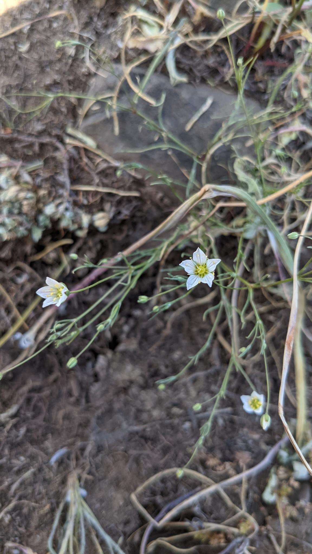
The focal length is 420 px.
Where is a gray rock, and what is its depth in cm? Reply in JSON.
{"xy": [172, 123], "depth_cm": 20.6}
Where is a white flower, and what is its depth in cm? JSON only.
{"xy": [199, 269], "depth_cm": 15.5}
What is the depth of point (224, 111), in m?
0.21
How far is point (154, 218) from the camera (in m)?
0.21
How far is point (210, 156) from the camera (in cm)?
20.1
